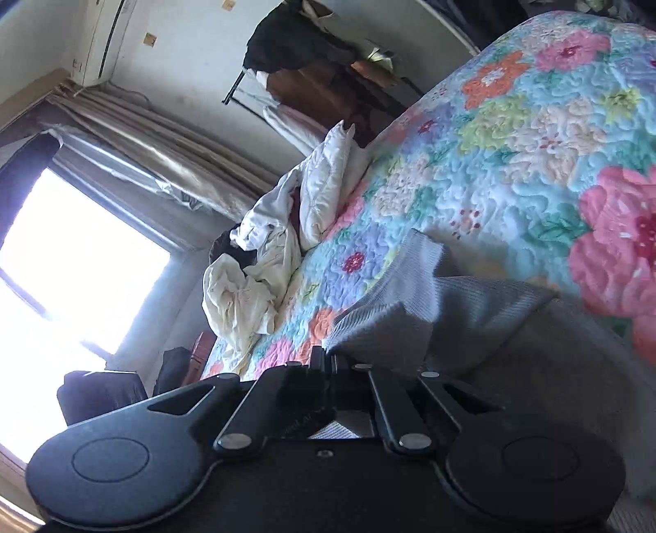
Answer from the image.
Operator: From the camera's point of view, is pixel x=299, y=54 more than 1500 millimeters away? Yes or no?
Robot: No
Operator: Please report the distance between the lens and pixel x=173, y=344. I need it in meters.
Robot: Pixel x=173, y=344 sits about 1.278 meters away.
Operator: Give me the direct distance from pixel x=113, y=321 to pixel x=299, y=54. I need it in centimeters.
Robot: That's roughly 137.6 centimeters.
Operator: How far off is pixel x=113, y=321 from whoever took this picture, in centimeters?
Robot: Estimated at 119.8 centimeters.
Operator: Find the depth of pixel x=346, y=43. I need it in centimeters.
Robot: Estimated at 76.8 centimeters.
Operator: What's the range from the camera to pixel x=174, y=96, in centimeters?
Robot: 131.3 centimeters.
